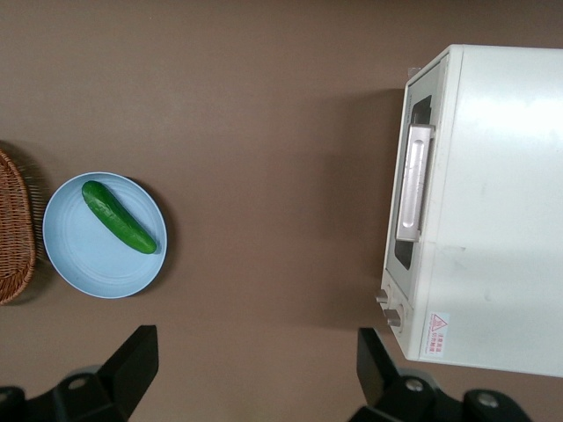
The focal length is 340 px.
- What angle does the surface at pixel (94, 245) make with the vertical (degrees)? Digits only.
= 89
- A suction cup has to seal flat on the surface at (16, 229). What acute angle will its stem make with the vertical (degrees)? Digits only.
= 4
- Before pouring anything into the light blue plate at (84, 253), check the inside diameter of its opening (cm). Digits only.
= 20.8
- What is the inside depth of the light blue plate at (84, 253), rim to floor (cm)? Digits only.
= 1.8
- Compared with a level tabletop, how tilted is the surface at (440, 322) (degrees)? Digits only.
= 1
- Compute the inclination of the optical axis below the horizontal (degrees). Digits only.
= 81
